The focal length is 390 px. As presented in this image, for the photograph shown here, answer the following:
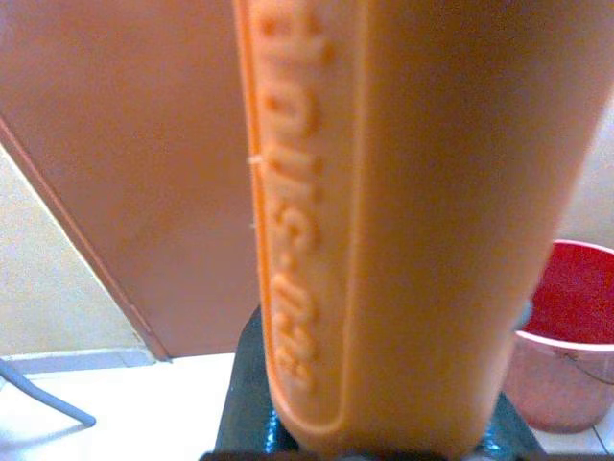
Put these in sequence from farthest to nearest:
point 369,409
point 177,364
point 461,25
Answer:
point 177,364 → point 369,409 → point 461,25

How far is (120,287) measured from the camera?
0.97 metres

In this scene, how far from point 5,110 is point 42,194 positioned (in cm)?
17.7

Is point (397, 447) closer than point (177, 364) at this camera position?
Yes

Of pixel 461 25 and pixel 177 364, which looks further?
pixel 177 364

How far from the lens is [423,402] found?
0.06m

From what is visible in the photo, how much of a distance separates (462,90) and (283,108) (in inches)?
0.91

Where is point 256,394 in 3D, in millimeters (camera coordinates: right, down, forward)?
(-10, 30, 71)

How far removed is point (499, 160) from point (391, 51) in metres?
0.02

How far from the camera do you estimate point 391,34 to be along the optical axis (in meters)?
0.04

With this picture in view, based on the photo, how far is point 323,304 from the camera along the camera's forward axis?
60mm

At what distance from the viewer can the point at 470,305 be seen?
55 millimetres

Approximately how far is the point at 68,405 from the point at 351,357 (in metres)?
1.20

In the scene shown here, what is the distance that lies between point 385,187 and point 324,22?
2.1 cm

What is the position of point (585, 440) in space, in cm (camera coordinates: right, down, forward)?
(53.8, 41.2, 76.2)

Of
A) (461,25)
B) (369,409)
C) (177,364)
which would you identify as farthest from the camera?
(177,364)

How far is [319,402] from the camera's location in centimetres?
6.4

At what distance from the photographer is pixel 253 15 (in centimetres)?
5.0

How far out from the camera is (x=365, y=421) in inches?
2.51

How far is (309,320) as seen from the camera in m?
0.06

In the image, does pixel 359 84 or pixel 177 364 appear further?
pixel 177 364

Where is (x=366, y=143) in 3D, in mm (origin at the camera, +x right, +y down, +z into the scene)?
(7, -11, 49)

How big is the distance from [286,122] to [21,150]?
0.98m
